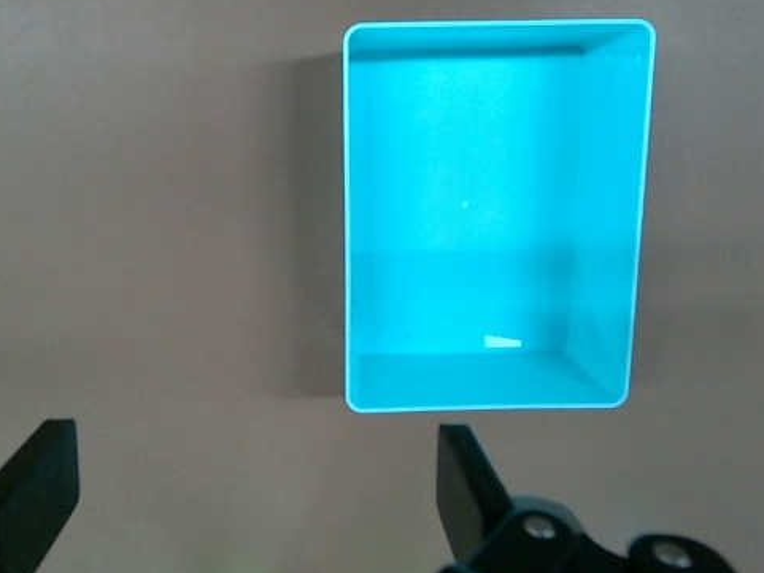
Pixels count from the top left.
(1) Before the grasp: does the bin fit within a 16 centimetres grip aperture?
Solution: No
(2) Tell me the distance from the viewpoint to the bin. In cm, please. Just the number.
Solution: 55.4
